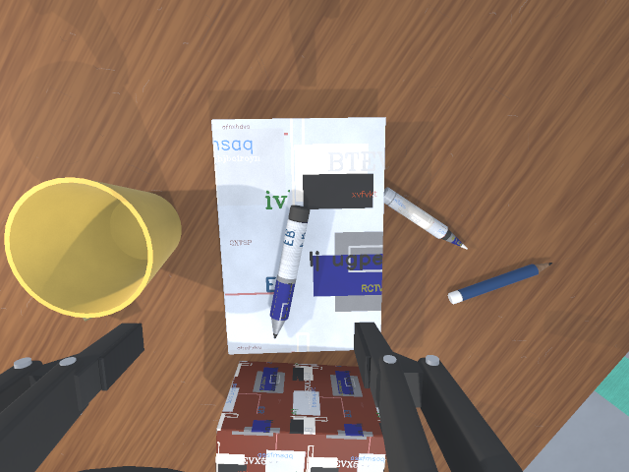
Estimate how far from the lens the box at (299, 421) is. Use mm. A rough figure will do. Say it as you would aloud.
two hundred forty-five millimetres

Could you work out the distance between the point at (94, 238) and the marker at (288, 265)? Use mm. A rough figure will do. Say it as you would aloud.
one hundred sixty millimetres

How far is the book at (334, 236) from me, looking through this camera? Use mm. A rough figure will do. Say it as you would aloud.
two hundred sixty-nine millimetres

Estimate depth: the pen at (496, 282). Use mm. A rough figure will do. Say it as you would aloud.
three hundred millimetres

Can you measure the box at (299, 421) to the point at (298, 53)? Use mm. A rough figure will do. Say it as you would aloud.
two hundred eighty-six millimetres

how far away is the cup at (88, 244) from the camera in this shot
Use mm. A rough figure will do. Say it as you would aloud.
two hundred sixty-one millimetres

